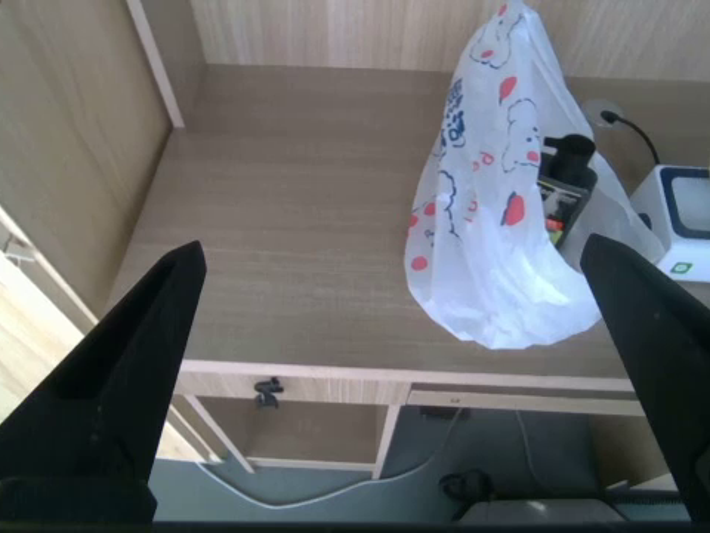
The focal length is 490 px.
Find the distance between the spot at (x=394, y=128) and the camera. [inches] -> 26.2 inches
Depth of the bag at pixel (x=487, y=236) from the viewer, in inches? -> 17.1 inches
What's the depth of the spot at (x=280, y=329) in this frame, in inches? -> 19.0 inches
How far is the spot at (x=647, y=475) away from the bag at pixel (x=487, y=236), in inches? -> 30.1 inches
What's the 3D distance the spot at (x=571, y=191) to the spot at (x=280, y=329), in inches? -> 12.3 inches
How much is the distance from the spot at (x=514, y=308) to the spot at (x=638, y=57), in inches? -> 20.1 inches
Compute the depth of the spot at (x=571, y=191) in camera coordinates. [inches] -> 18.8 inches
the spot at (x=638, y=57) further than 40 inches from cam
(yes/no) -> no
